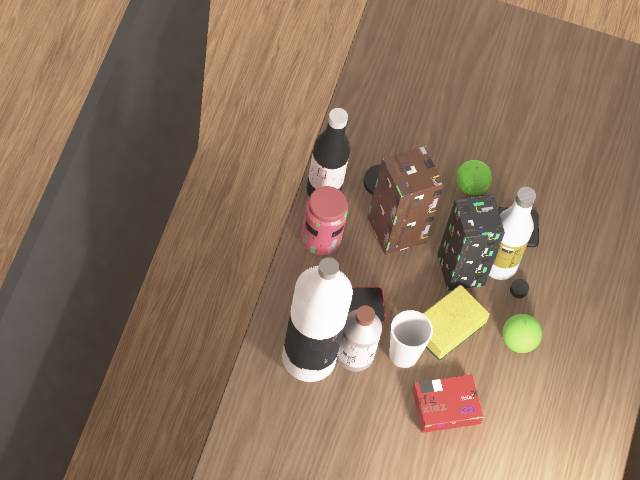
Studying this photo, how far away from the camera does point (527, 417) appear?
10.010 feet

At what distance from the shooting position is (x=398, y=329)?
305.0 cm

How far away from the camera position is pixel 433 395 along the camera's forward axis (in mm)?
3022

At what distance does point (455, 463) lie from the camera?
299.9cm

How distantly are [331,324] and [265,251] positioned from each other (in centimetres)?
124.6

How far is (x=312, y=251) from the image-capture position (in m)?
3.149

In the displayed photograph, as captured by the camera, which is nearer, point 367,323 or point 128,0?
point 367,323

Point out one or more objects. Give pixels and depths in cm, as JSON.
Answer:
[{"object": "bottle", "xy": [330, 154], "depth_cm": 308.0}]

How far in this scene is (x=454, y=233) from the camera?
3.056 metres

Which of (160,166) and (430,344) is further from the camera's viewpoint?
(160,166)

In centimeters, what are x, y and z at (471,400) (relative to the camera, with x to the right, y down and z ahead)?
(24.3, 25.8, 302.4)

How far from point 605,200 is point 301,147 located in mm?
1122

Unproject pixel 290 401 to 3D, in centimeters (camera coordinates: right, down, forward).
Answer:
(-4.7, 25.9, 302.2)

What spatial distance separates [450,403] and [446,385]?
0.032 meters

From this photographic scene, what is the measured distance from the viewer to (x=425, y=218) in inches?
122.39

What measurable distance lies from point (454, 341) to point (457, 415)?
128mm

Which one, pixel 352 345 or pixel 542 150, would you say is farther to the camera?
pixel 542 150

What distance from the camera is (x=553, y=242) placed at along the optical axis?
3218mm
